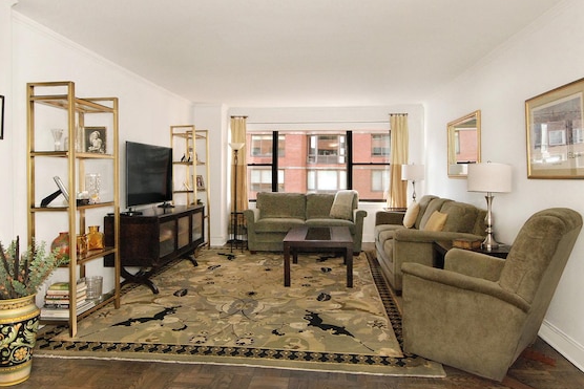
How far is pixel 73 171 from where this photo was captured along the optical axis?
9.31ft

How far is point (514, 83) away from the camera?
3.60 meters

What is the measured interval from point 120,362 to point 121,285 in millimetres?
1875

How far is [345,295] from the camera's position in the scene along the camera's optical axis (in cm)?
406

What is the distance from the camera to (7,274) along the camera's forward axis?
243cm

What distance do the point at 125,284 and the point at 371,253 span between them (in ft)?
11.9

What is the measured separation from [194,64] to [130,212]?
71.2 inches

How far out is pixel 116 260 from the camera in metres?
3.54

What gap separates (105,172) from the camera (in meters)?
4.10

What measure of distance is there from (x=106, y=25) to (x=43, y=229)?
5.90ft

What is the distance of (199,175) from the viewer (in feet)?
22.0

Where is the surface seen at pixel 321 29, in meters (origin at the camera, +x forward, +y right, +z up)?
(3.28, 0.25, 1.41)

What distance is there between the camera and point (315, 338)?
3.02m

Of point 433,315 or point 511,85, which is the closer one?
point 433,315

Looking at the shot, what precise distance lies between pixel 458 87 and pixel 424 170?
1.86m

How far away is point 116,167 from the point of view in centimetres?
345

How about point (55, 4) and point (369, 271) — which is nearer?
point (55, 4)

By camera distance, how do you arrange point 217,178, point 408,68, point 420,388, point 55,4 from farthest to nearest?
1. point 217,178
2. point 408,68
3. point 55,4
4. point 420,388

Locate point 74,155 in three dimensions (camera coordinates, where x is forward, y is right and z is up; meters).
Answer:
(2.86, -1.64, 0.29)

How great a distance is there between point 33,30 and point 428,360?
396cm

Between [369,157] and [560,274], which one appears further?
[369,157]

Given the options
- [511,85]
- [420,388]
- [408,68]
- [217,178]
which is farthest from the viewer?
[217,178]

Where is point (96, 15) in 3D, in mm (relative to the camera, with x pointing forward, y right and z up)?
(2959, -1534, 1405)
